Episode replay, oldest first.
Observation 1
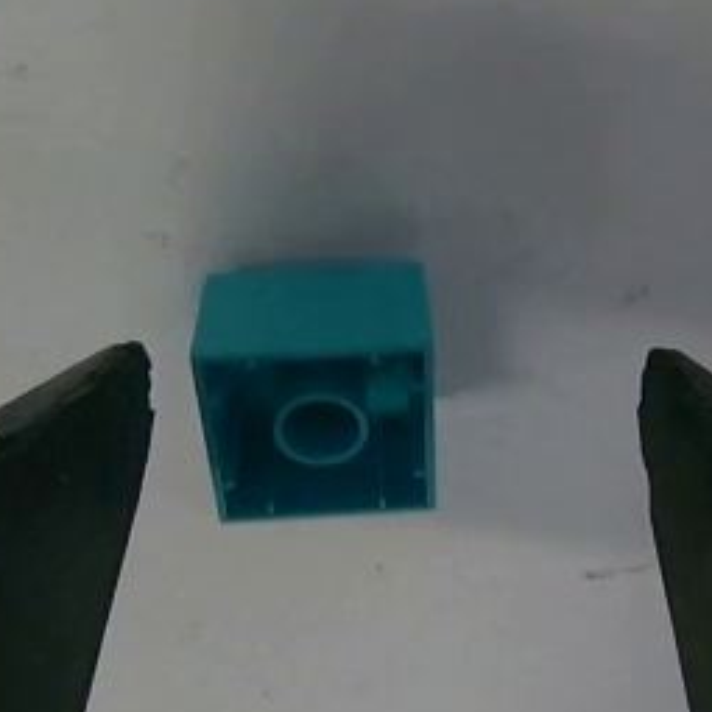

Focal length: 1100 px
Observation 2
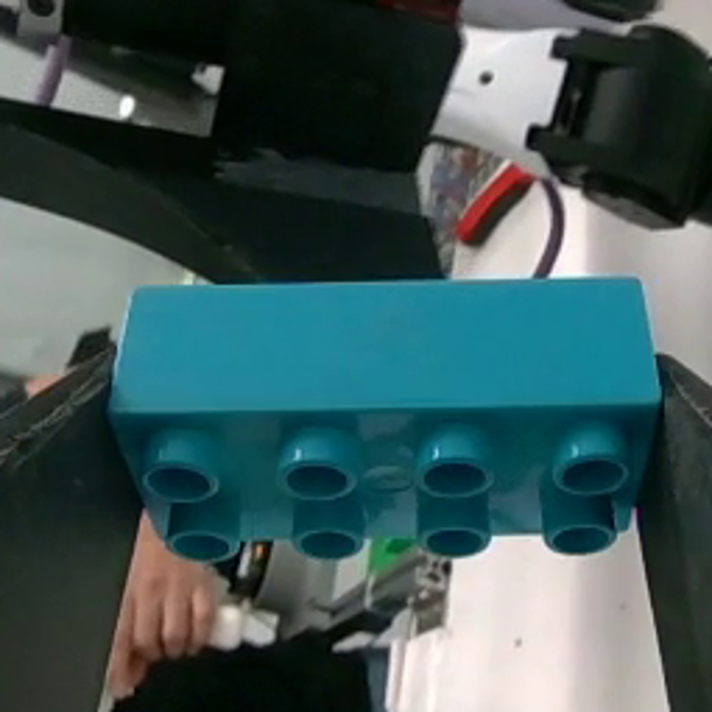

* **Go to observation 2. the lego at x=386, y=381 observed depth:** 13 centimetres
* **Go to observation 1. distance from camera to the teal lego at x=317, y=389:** 15 centimetres
